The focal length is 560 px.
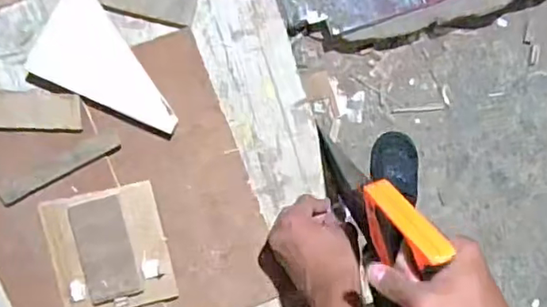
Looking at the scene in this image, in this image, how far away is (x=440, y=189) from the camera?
1.342 metres

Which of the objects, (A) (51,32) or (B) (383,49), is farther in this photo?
(B) (383,49)

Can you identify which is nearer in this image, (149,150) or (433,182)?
(149,150)

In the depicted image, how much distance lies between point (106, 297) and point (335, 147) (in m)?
0.831

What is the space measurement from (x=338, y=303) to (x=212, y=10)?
346 mm

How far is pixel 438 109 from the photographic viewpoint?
134.1 cm

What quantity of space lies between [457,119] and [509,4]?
29.4cm

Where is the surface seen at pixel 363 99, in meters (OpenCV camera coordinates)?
(0.223, -0.132, 1.349)

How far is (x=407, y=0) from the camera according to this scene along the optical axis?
1.235 meters

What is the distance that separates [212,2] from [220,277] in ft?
0.994

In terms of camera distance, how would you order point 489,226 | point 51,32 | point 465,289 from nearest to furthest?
1. point 465,289
2. point 51,32
3. point 489,226

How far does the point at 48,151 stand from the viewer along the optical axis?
1.979 feet

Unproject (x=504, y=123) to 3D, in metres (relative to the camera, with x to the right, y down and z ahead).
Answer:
(0.585, -0.075, 1.352)

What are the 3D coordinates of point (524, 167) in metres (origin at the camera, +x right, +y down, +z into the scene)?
(0.643, 0.035, 1.359)

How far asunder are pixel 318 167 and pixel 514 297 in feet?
3.169

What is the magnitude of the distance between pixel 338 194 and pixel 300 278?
0.430 feet

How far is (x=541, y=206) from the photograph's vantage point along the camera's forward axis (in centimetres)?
136.5

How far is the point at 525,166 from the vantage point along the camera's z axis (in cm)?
136.1

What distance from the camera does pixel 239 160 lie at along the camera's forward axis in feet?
2.074

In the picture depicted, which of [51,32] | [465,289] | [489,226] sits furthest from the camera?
[489,226]

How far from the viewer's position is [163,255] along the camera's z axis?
2.005 ft

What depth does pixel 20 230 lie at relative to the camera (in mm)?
611

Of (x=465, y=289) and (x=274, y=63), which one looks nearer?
(x=465, y=289)
